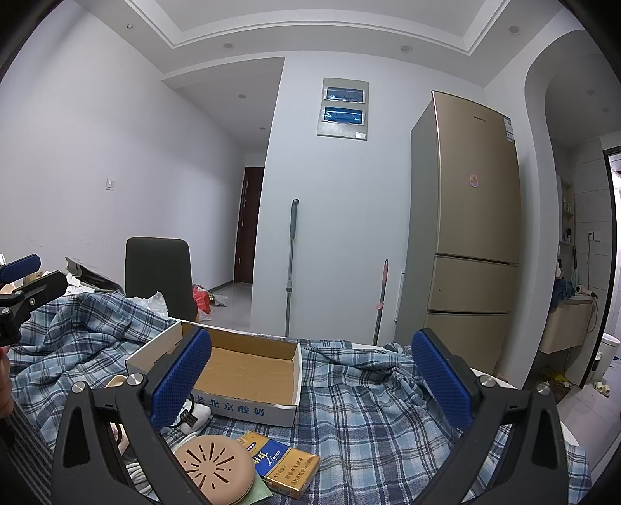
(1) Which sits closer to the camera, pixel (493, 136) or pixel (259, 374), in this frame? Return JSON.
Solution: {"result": "pixel (259, 374)"}
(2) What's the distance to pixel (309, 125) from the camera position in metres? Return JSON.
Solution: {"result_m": 1.414}
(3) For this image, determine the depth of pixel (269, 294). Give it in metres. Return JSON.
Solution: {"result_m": 1.503}
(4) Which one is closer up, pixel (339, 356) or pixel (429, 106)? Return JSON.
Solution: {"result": "pixel (339, 356)"}
